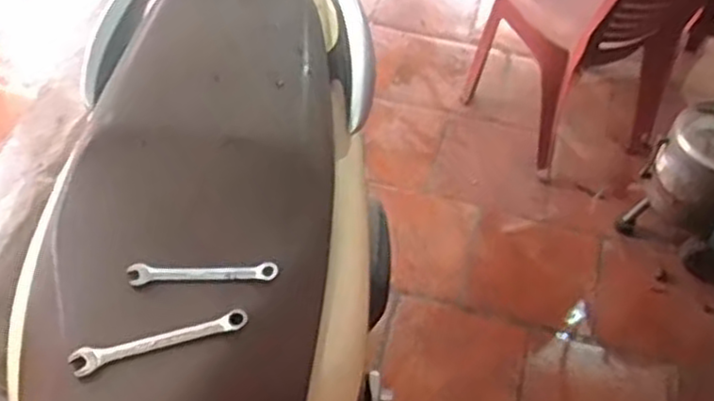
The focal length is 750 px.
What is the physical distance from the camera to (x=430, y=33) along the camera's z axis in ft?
7.579

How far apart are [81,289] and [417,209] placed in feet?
3.729

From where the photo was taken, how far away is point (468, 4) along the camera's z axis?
2.445m

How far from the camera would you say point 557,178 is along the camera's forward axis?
191.9 centimetres

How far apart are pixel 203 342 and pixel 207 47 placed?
38.5cm

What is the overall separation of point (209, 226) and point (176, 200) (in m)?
0.046

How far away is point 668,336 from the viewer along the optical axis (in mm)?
1600

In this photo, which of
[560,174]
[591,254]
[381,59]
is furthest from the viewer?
[381,59]

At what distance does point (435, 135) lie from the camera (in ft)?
6.460

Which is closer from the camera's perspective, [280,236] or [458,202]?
[280,236]

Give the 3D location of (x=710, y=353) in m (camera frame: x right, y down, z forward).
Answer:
(0.747, 0.323, 1.581)

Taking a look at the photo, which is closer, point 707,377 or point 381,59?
point 707,377

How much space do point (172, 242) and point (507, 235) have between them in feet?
3.733

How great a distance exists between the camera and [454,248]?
1.778 meters

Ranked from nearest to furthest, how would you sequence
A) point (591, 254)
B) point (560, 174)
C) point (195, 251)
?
point (195, 251) → point (591, 254) → point (560, 174)

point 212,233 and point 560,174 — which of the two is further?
point 560,174

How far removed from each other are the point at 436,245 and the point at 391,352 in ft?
0.987

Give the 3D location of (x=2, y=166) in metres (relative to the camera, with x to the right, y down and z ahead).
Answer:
(-0.877, -0.085, 1.851)

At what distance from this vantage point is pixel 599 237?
5.859 feet

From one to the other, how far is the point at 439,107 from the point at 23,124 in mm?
1114

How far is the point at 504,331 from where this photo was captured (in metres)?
1.600

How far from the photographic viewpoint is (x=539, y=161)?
192.7 cm

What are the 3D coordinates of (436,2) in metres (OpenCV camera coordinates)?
(0.265, -0.661, 2.494)
